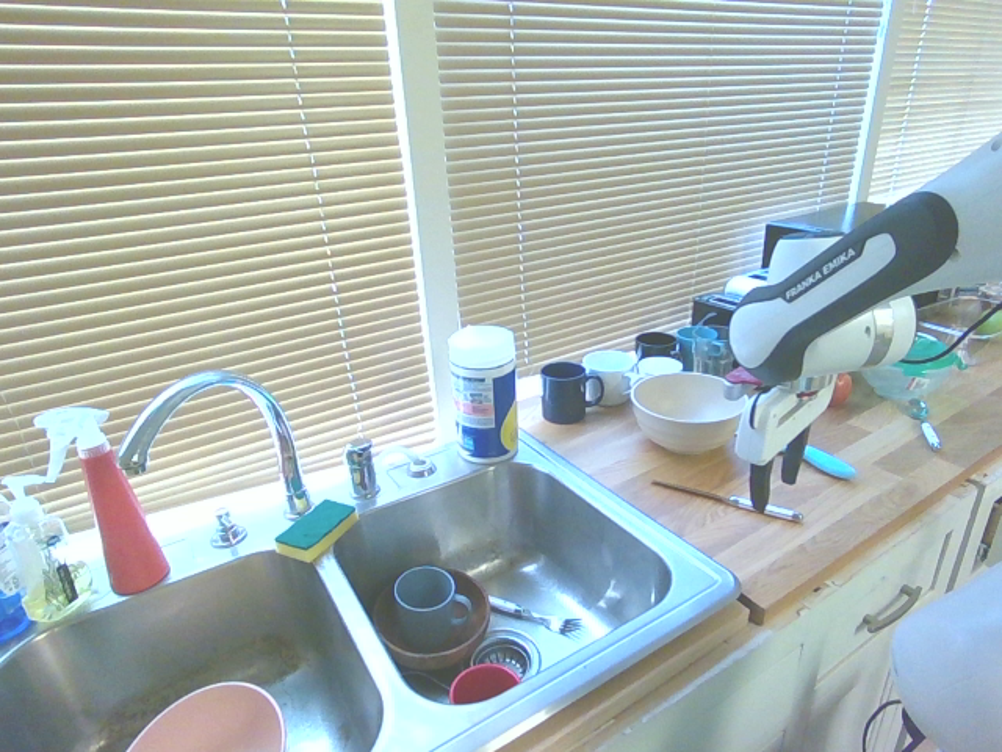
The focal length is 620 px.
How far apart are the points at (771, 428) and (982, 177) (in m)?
0.346
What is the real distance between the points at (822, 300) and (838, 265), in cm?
3.3
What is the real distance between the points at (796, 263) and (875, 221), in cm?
19.7
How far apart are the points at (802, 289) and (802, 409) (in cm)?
27.2
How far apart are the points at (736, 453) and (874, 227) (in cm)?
32.7
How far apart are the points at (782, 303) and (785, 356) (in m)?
0.050
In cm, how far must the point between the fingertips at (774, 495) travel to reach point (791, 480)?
4.1
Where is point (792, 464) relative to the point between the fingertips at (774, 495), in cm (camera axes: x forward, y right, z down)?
1.0, 3.0, -4.0
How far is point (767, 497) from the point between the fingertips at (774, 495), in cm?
5.7
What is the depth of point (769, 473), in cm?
75.8
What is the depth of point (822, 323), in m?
0.528
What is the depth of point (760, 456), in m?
0.707
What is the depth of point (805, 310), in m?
0.542
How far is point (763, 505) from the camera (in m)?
0.783
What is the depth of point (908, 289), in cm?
46.8
